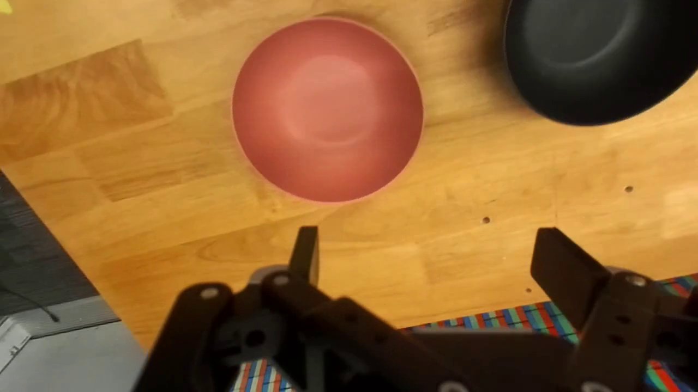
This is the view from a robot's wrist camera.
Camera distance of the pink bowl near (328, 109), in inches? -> 16.4 inches.
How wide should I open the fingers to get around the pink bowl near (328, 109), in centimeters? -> 17.3 centimeters.
